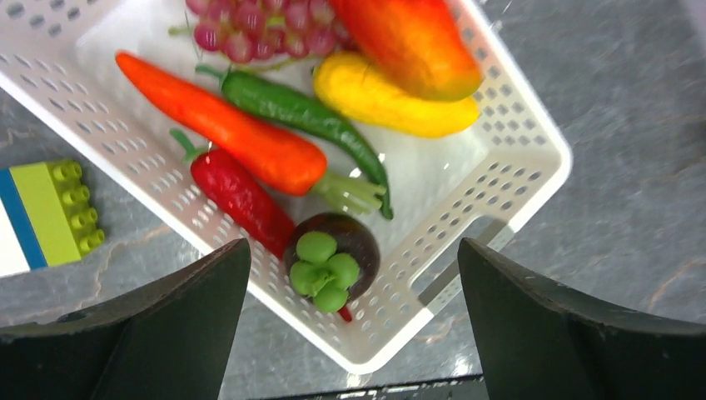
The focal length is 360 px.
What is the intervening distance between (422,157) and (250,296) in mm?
182

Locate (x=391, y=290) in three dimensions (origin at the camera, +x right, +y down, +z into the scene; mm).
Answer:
(25, 68, 274)

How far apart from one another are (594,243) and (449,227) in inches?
7.78

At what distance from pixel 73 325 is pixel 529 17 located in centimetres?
36.0

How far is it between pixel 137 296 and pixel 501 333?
0.098m

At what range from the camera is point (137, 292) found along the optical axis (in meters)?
0.090

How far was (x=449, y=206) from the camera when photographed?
30.2 cm

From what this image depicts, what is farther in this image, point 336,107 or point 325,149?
point 325,149

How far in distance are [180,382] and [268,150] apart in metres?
0.168

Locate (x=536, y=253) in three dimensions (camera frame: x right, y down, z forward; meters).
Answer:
(0.177, 0.052, 0.356)

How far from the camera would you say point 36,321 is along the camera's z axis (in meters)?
0.257

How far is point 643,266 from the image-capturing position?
1.301 feet

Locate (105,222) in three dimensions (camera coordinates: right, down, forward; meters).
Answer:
(-0.182, 0.015, 0.256)

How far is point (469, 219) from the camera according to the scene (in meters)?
0.273

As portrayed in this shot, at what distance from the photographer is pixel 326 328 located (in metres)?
0.240

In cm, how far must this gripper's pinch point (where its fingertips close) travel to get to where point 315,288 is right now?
7.3

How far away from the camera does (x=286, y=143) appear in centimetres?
24.2

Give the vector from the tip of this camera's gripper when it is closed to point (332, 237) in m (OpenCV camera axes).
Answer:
(-0.014, 0.004, 0.070)

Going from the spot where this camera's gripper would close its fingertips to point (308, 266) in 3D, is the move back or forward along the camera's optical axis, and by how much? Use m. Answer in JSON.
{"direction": "forward", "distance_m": 0.065}

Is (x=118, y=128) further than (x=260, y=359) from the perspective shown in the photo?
No

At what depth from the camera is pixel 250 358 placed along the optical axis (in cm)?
30.3

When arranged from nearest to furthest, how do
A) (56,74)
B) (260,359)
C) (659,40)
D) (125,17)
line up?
(56,74)
(125,17)
(260,359)
(659,40)

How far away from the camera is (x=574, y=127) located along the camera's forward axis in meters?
0.338

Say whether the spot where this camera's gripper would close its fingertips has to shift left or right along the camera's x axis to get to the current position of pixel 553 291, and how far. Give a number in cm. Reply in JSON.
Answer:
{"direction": "right", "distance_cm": 5.0}

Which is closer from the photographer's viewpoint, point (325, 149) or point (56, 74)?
point (56, 74)

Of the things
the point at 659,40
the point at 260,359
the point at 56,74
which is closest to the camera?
the point at 56,74

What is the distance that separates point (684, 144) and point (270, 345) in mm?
463
